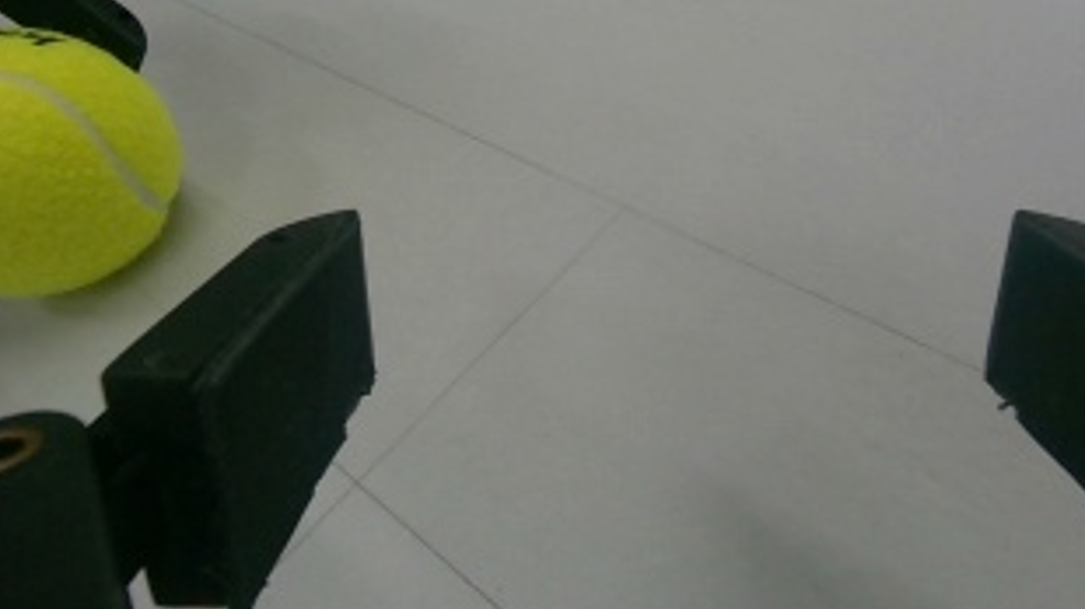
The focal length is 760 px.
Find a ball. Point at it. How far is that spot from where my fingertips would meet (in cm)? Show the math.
Where the fingertips would meet: pixel (667, 271), depth: about 11.2 cm
Ball: pixel (22, 131), depth: about 16.3 cm
Forward = object depth - fingertip depth = 16.3 - 11.2 = 5.1 cm
Right of the fingertips: about -13.6 cm
Down from the fingertips: about -2.7 cm
Straight-line distance = sqrt(forward^2 + right^2 + down^2) = sqrt(5.1^2 + (-13.6)^2 + (-2.7)^2) = 14.8 cm
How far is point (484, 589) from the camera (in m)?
0.138
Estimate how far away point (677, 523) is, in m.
0.143
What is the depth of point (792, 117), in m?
0.219
